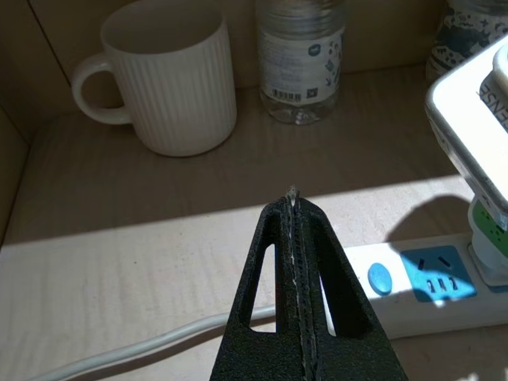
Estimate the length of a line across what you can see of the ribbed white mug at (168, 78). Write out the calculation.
Real size ≈ 12.2 cm
Edges: (72, 78), (233, 78)
Size in pixels = 233 - 72 = 161 px
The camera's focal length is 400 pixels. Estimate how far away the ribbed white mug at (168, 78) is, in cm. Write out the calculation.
Distance from the camera = focal length * real size / size in pixels = 400 * 12.2 / 161 = 30.3 cm
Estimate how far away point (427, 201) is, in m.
0.29
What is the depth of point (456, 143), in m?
0.11
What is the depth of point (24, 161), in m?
0.35
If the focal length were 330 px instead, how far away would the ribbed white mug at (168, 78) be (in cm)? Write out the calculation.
Distance from the camera = focal length * real size / size in pixels = 330 * 12.2 / 161 = 25.0 cm
